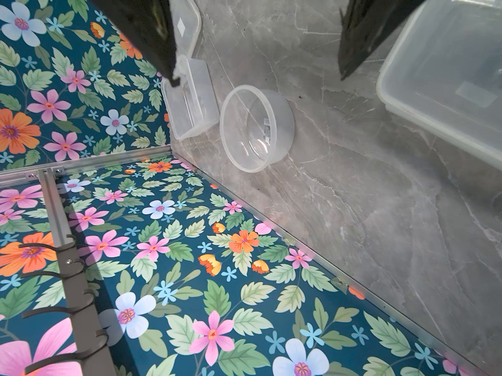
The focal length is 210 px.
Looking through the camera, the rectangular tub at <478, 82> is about 23.3 centimeters away.
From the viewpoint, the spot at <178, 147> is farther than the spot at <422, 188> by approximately 52.2 centimeters.
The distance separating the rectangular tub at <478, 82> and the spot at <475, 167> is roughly 9.2 centimeters.
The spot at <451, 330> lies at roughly 31.8 centimeters from the camera.
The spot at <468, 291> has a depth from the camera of 29.0 centimeters.
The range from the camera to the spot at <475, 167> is 25.2 centimeters.
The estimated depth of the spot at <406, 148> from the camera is 29.8 centimeters.
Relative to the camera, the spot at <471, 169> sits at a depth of 25.5 centimeters.
